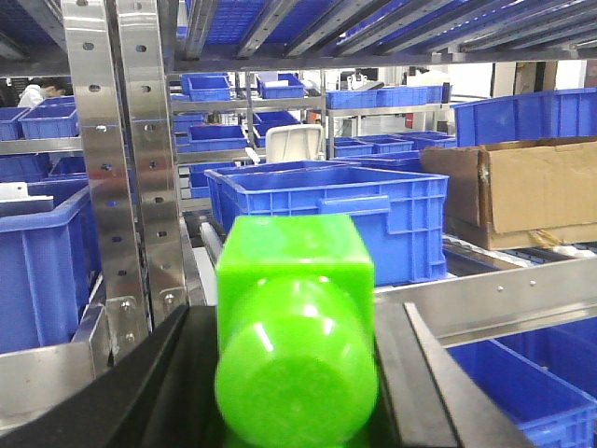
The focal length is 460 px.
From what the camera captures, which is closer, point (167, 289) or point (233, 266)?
point (233, 266)

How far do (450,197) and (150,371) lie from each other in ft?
2.906

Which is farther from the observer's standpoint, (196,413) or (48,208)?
(48,208)

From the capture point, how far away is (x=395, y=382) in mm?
81

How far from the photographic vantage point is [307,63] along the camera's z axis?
4.562 ft

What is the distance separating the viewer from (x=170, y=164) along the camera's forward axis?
2.144ft

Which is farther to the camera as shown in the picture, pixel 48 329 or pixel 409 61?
pixel 409 61

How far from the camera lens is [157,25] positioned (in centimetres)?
60.1

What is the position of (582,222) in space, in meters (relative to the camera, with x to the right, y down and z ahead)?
(0.515, 0.031, 0.802)

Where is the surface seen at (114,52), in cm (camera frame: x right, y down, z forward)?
(-20.4, -18.1, 55.2)

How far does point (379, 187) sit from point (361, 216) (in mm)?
51

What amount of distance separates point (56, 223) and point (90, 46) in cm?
20.7

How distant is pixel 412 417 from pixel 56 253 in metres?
0.509

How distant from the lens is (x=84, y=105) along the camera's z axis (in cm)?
54.9

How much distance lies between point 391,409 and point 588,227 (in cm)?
89.1

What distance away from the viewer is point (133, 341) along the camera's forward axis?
707mm

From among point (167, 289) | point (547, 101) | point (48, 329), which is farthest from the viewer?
point (547, 101)

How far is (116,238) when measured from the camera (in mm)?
626

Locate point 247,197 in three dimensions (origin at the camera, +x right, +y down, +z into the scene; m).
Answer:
(-0.057, -0.011, 0.691)

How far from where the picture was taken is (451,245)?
2.753ft

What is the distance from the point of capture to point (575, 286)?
2.223ft

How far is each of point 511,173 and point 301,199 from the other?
1.257ft

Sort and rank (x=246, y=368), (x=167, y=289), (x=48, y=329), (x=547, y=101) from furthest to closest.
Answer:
(x=547, y=101), (x=167, y=289), (x=48, y=329), (x=246, y=368)
